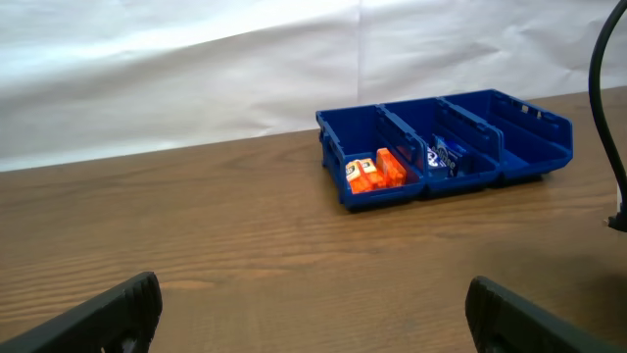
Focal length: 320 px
Check: the white backdrop at (196, 68) nearer than 20 centimeters to camera?
=> no
Depth reading at the surface at (527, 268)?
=> 30.6 centimeters
Which is closer: the surface at (553, 332), the surface at (370, 302)?
=> the surface at (553, 332)
Which object, the surface at (503, 202) or the surface at (237, 35), has more distance to the camera?
=> the surface at (237, 35)
